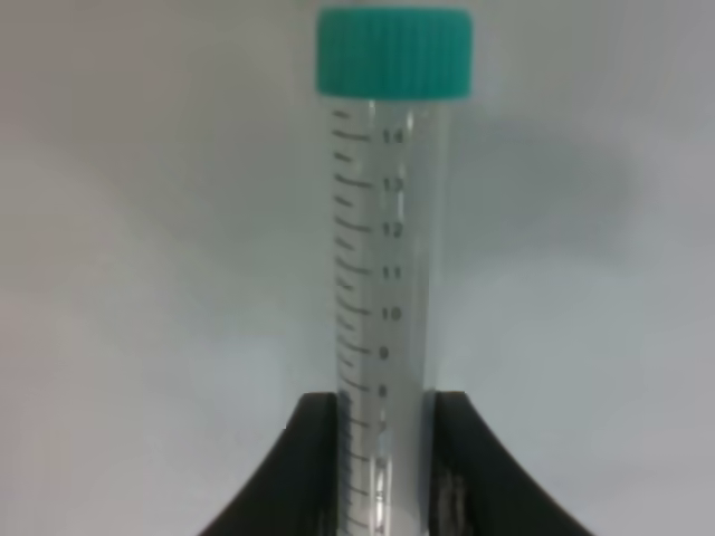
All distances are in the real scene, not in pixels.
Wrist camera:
**Question:** Distance from the point at (480,111) to the point at (247,360)? No need to be exact.
**Answer:** 3 in.

**Question:** Quick one: depth of the point at (688,254)? No need to be exact.
**Answer:** 6 in.

**Question:** What distance is the point at (480,111) from the camera at? No need to be exact.
**Answer:** 5 in.

**Question:** I'm checking: the point at (445,283) further than 3 in from the camera?
**Answer:** Yes.

**Question:** What distance is the point at (577,252) from the camera at? No need to be exact.
**Answer:** 6 in.

**Question:** Depth reading at the point at (167,45)? No need to be exact.
**Answer:** 5 in.

